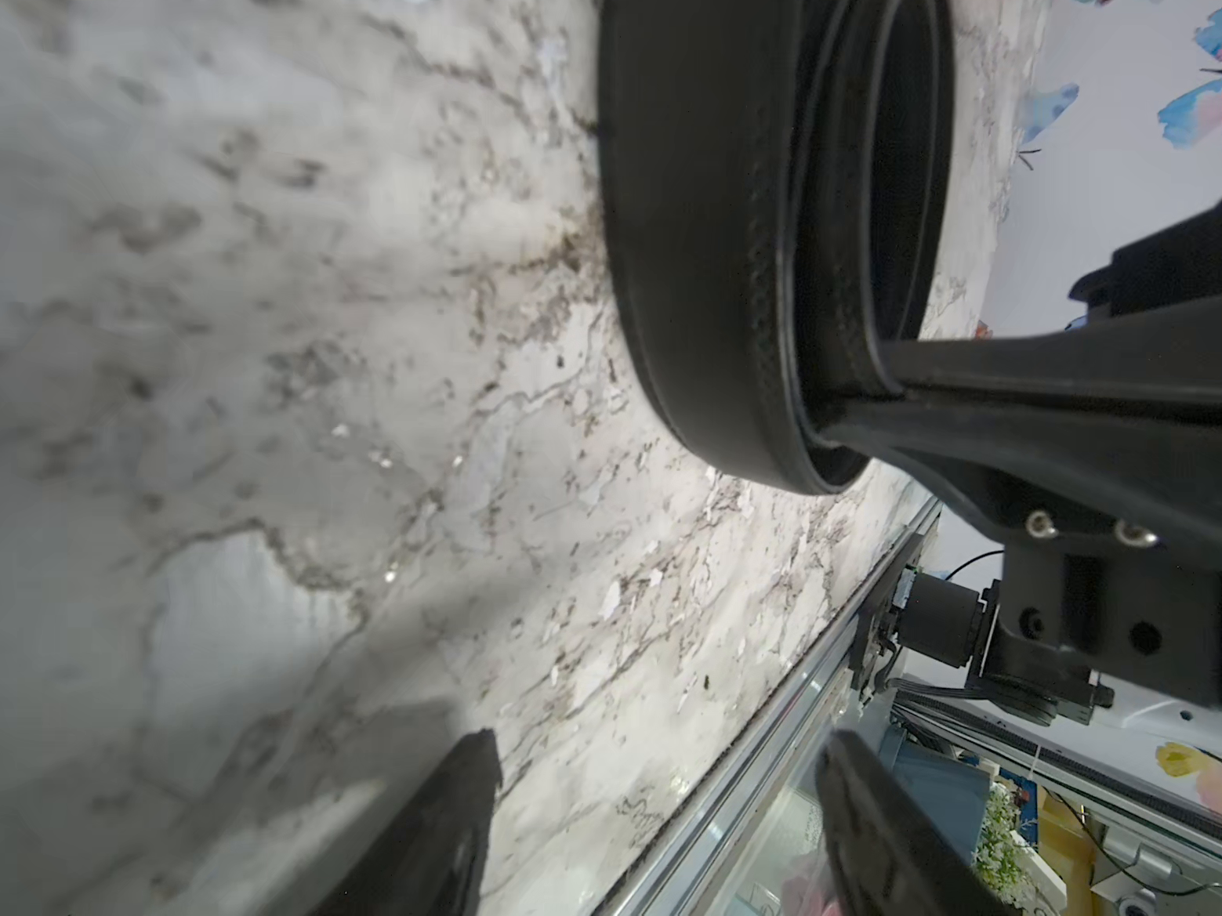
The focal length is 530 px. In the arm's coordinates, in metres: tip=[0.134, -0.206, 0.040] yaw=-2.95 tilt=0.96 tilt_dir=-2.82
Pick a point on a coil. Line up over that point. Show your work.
Coil: at (690, 259)
Where the gripper would land: (537, 681)
Offset right in the image ≈ 0.024 m
Offset up in the image ≈ 0.078 m
Image right, in the arm's axes = (cos(yaw), sin(yaw)) = (cos(-2.95), sin(-2.95)) = (-0.982, -0.190)
Image up, in the arm's axes = (-sin(yaw), cos(yaw)) = (0.190, -0.982)
Move = offset right × image right + offset up × image up = 0.024 × (-0.982, -0.190) + 0.078 × (0.190, -0.982) = (-0.009, -0.081) m
New position = tip + move = (0.134, -0.206) + (-0.009, -0.081) = (0.125, -0.287) m
Distance to move = √((-0.009)² + (-0.081)²) = 0.081 m
Lined up to begin with (within 0.02 m)? 0.081 ≥ 0.02, so no
